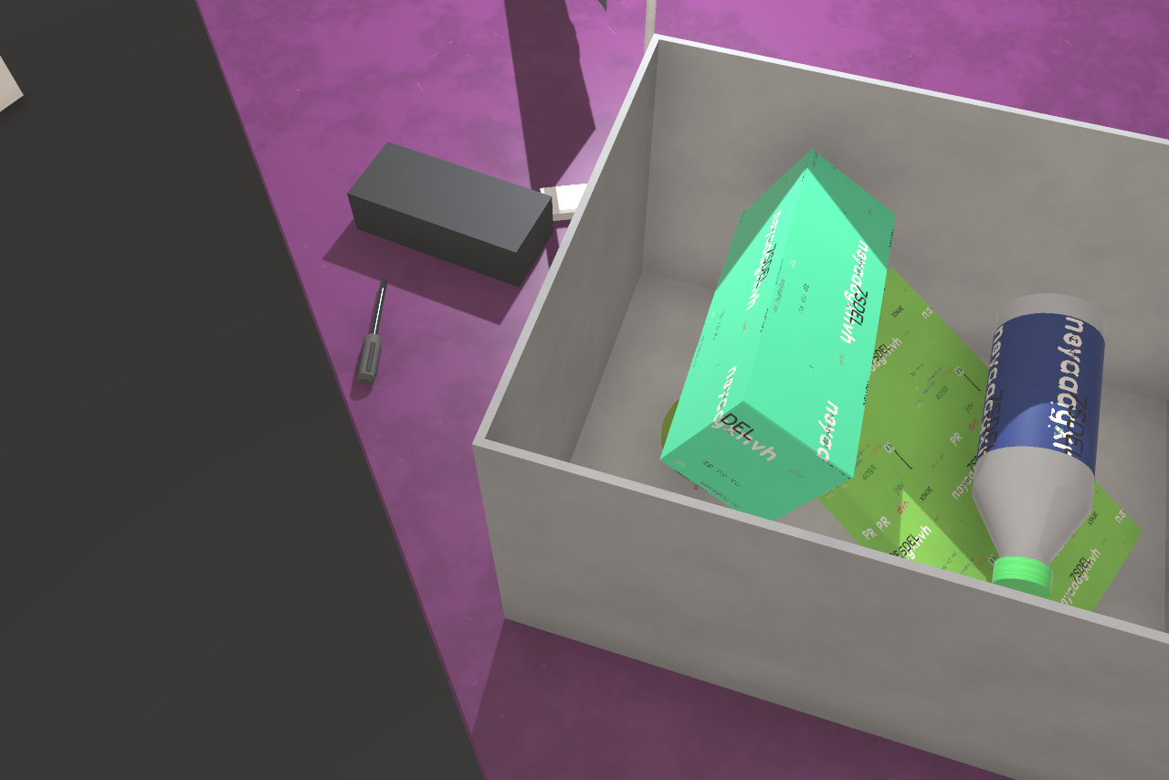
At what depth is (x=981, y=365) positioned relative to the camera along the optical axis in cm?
65.5

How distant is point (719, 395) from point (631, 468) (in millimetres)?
202

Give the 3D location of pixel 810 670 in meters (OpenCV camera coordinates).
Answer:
(0.123, 0.152, 0.545)

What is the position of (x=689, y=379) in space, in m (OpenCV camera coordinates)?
(0.058, -0.006, 0.551)

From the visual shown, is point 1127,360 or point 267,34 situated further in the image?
point 267,34

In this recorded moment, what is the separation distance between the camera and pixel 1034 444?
56.1 cm

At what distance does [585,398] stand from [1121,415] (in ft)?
1.252

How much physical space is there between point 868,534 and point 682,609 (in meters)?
0.126

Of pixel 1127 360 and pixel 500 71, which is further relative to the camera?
pixel 500 71

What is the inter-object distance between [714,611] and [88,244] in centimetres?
156.6

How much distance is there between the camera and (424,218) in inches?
30.11

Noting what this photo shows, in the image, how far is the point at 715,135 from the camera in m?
0.650

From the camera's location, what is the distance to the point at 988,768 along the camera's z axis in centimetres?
58.2

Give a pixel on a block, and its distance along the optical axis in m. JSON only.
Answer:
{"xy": [452, 213], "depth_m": 0.768}

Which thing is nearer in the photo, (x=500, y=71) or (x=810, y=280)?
(x=810, y=280)

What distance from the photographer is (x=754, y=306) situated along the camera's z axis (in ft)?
1.737

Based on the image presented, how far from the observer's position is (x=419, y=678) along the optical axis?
1323 millimetres

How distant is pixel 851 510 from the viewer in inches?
22.76

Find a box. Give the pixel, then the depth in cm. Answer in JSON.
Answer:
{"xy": [786, 346], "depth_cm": 50.4}
